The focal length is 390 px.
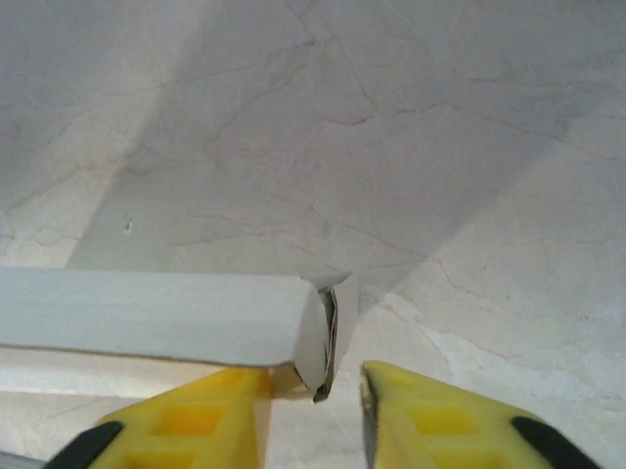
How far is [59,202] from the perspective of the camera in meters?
0.25

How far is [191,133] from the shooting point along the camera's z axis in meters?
0.23

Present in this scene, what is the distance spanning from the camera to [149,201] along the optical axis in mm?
242

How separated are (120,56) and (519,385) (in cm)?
30.6

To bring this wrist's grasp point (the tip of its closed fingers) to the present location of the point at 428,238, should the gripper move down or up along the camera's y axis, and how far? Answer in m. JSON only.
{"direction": "up", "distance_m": 0.033}

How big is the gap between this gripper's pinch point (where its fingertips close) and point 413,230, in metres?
0.14

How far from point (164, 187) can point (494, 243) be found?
0.20 metres

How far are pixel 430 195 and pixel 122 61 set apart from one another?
20.8cm

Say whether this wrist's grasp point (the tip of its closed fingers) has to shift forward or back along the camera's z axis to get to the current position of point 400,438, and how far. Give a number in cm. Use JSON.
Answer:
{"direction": "back", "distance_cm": 3.4}

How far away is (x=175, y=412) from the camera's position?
0.07 meters

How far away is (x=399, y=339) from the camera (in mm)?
215

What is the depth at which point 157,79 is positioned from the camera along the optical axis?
23.8 cm

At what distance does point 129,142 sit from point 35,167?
0.07 meters

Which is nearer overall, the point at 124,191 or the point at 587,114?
the point at 587,114

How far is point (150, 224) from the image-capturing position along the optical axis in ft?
0.79

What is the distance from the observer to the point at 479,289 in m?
0.21

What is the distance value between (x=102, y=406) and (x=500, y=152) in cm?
29.0

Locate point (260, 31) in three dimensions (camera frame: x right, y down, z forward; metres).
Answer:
(-0.028, -0.121, 0.226)

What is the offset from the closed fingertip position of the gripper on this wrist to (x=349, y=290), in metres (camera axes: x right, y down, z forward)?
(0.021, -0.005, 0.120)

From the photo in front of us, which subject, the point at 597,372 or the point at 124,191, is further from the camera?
the point at 124,191

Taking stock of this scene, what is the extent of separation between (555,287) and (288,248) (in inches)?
5.71

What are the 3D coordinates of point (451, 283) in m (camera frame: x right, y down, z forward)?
(0.078, 0.026, 0.209)

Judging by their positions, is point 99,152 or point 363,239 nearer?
point 363,239

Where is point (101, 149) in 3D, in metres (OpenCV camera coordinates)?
(-0.134, -0.056, 0.247)

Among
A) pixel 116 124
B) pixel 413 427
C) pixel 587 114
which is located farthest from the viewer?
pixel 116 124

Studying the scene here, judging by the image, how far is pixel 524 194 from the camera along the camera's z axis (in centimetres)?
20.2

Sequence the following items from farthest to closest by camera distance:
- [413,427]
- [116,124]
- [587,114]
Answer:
1. [116,124]
2. [587,114]
3. [413,427]
